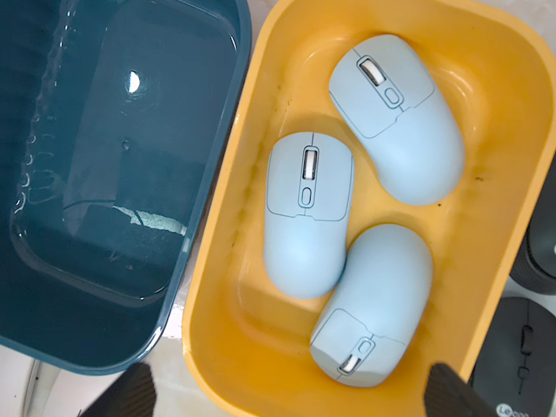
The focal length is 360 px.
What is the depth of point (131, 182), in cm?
26.2
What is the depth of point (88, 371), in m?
0.20
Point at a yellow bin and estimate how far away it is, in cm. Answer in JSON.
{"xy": [490, 64], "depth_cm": 21.3}
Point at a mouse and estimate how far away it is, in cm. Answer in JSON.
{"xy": [391, 106], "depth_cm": 21.3}
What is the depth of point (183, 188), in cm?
26.0
